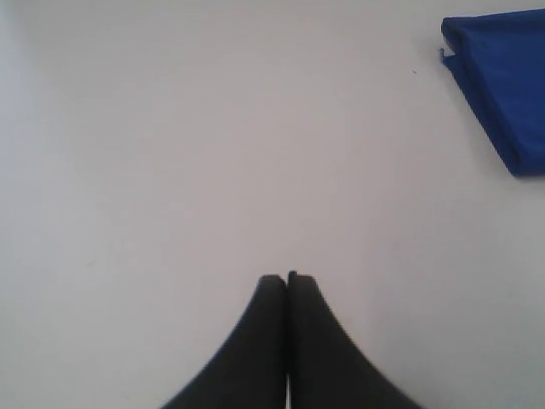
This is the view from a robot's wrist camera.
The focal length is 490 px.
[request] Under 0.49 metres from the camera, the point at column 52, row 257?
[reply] yes
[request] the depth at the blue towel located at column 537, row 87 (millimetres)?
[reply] Maybe 344 millimetres.
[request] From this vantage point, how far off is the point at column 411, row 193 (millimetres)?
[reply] About 305 millimetres from the camera.
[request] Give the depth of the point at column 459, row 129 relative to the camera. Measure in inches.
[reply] The point at column 459, row 129 sits about 13.5 inches away.
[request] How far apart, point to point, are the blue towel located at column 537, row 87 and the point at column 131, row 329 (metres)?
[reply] About 0.309 metres apart.
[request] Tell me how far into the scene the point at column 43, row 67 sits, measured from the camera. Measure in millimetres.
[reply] Its depth is about 435 millimetres.
